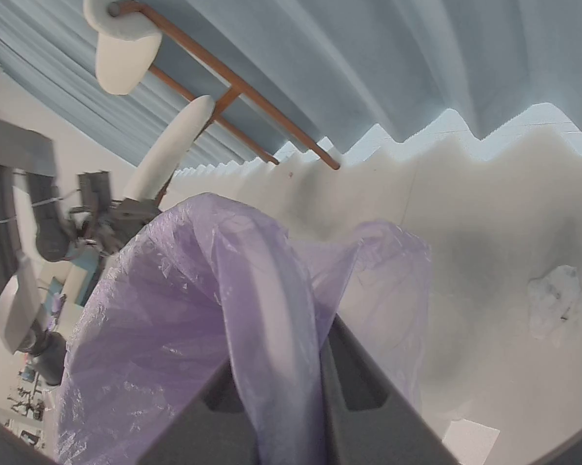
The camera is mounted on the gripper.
farther object (the point at (252, 199) | the point at (499, 109)) = The point at (252, 199).
the point at (506, 65) depth from viewpoint = 11.4 inches.
sensor-to-point at (469, 337) distance = 14.3 inches.
